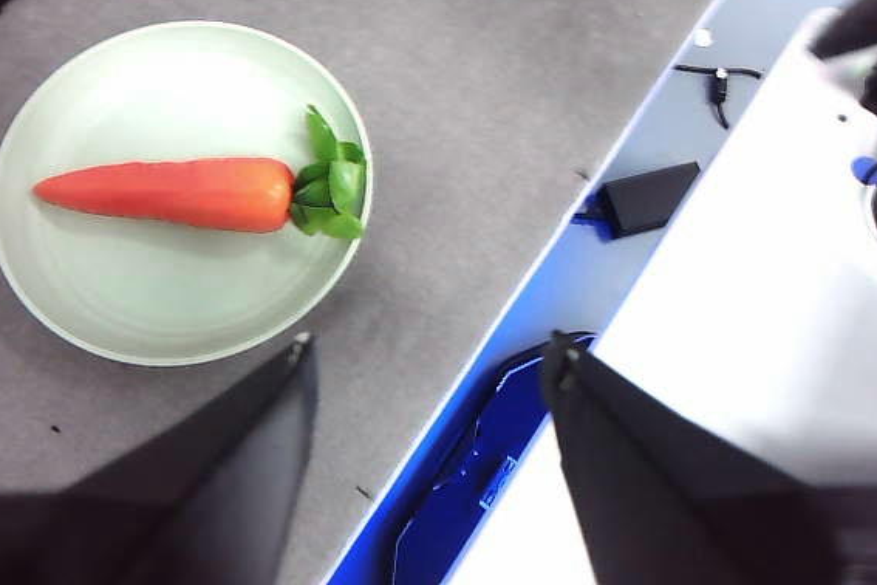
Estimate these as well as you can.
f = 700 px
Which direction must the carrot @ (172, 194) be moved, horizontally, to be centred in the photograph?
right
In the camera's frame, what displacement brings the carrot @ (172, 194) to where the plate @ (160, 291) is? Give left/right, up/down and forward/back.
1.0 cm left, 5.3 cm down, 1.0 cm forward
